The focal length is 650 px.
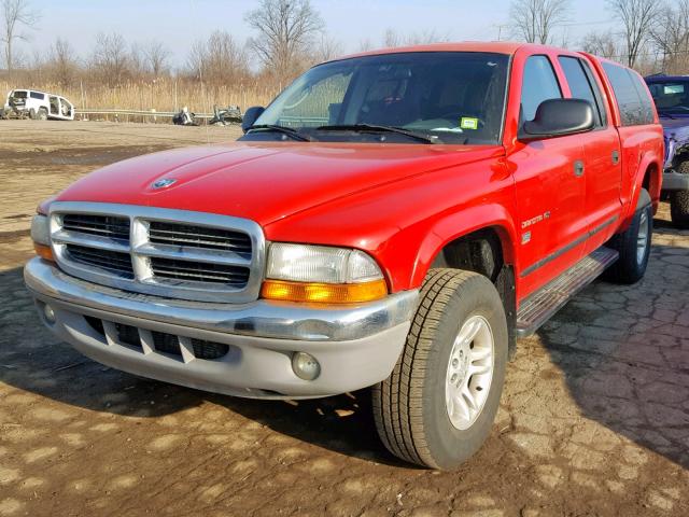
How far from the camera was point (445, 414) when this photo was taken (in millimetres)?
2598

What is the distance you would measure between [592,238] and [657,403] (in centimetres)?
128

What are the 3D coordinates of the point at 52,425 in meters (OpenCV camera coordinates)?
(-1.42, 0.81, 3.16)

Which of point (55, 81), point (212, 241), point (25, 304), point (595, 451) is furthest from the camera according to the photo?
point (55, 81)

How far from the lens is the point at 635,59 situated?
49.2m

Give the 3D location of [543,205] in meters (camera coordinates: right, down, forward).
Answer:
(1.04, -0.28, 3.38)

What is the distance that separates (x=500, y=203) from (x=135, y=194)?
1586mm

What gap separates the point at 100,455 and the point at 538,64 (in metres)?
3.17

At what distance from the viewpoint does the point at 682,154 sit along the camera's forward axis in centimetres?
770

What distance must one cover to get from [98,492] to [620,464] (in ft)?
7.14

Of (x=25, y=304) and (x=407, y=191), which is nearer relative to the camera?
(x=407, y=191)

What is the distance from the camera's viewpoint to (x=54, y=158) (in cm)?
1559

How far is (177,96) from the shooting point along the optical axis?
39.8 m

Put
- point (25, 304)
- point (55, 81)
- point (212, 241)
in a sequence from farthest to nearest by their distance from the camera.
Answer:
point (55, 81) → point (25, 304) → point (212, 241)

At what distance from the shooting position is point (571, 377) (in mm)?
3652

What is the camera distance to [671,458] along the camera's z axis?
2.81 m

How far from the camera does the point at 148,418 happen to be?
323cm

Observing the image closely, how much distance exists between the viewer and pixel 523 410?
129 inches

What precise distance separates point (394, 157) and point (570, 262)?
1.75m

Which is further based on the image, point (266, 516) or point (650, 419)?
point (650, 419)

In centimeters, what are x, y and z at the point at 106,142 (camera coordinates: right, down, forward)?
(-766, -372, 2088)

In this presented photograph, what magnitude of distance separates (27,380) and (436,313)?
8.07 ft

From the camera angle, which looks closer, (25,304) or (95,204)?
(95,204)
